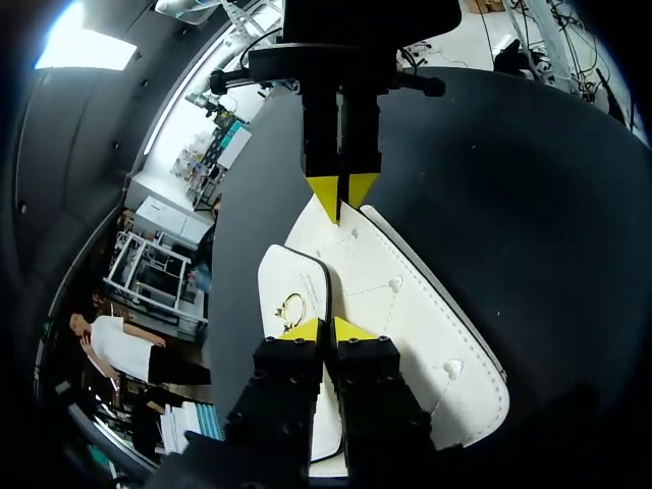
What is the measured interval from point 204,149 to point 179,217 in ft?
5.947

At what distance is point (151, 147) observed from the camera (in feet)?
12.470

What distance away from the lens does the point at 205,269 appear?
2907 mm

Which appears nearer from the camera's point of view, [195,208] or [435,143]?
[435,143]

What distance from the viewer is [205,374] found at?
1499 mm

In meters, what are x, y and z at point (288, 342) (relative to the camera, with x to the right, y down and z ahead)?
(-0.016, 0.044, 0.087)

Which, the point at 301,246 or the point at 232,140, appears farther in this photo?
the point at 232,140

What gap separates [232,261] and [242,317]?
0.186 m

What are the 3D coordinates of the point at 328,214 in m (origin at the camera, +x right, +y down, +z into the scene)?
(0.002, -0.020, 0.151)

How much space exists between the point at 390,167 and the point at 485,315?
17.1 cm

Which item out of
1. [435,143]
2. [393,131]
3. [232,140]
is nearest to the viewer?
[435,143]

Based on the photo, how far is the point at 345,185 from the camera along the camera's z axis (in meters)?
0.141

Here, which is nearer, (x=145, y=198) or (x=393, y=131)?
(x=393, y=131)

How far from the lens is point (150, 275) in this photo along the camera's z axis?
9.130 feet

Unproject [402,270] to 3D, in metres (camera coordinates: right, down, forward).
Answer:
(0.041, 0.015, 0.110)

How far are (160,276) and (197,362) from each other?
161.3 cm

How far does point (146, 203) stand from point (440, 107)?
549.1cm

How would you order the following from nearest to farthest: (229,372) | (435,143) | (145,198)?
(435,143) < (229,372) < (145,198)

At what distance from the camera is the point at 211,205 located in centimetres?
495.9

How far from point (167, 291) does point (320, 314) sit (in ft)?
12.754

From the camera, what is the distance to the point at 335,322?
0.105 metres

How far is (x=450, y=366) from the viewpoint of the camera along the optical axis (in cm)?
7.4

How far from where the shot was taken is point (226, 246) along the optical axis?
1.879 feet
